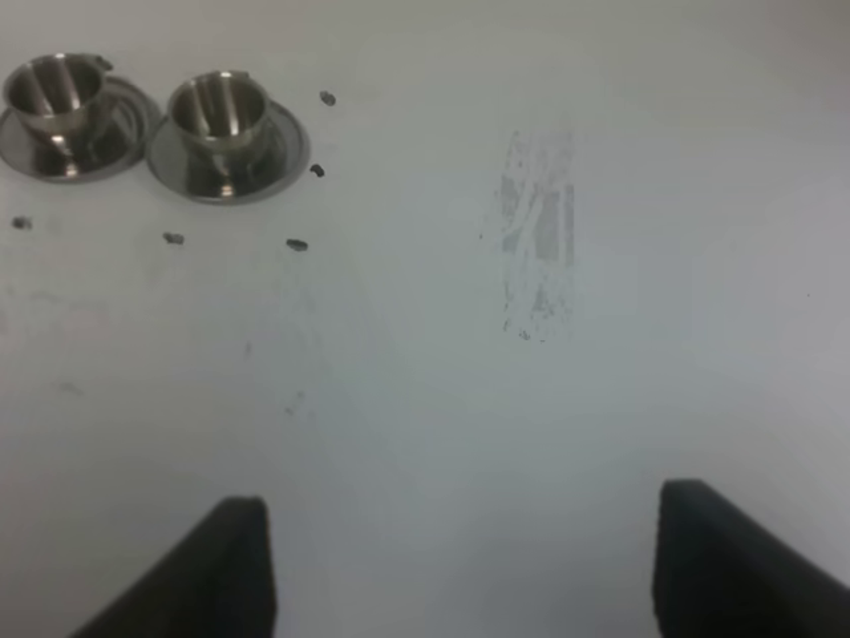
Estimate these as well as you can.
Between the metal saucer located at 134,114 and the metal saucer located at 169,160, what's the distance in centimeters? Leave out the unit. 5.1
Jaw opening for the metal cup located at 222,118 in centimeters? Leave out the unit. 5.5
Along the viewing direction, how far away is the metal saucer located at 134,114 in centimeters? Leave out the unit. 51.3
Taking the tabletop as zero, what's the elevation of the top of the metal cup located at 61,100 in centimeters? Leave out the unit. 3.4
